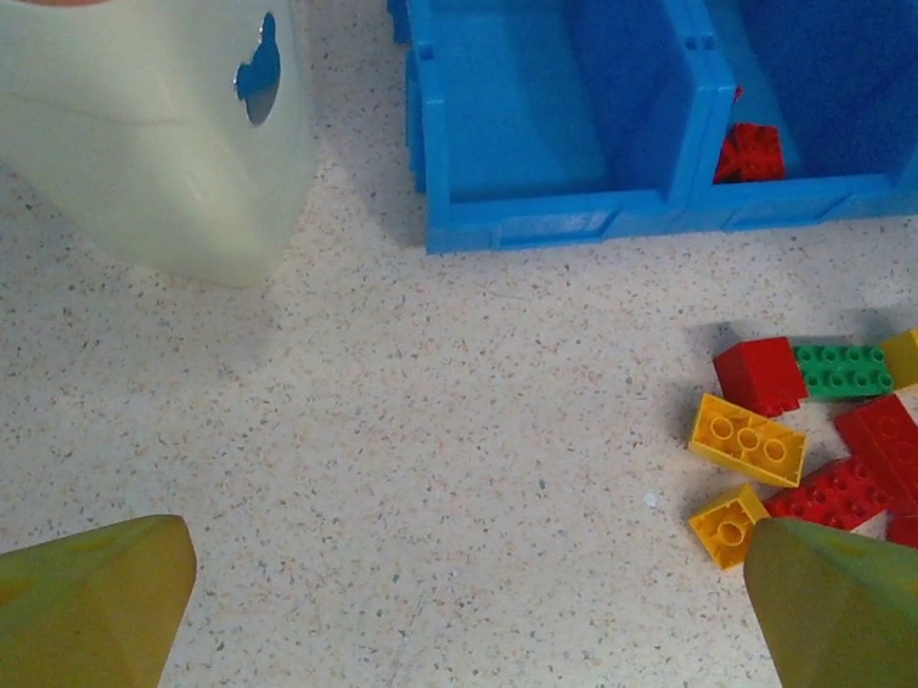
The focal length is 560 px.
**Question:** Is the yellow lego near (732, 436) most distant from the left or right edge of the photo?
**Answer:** left

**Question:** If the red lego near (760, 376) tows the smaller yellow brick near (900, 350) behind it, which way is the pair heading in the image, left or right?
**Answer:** left

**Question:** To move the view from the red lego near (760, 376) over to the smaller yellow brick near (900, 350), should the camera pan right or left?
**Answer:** right

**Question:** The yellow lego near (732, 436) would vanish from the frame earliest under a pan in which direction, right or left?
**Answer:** left

